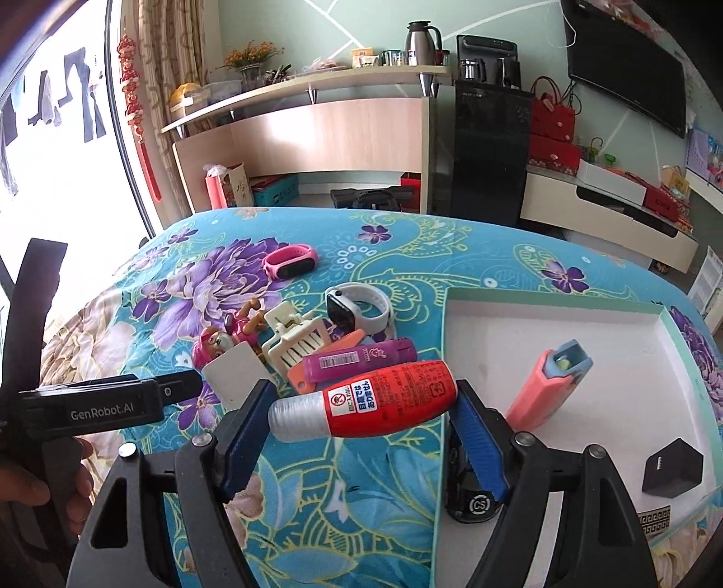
Q: Let me know the depth of the black cabinet at (490, 149).
Options: 1.341 meters | 0.903 meters
A: 0.903 meters
Q: What's the depth to the pink-and-blue case at (549, 385)?
Options: 0.110 meters | 0.079 meters
A: 0.110 meters
Q: Does the wooden counter at (339, 136) appear deeper in the image than the white tray at (542, 312)?
Options: Yes | No
A: Yes
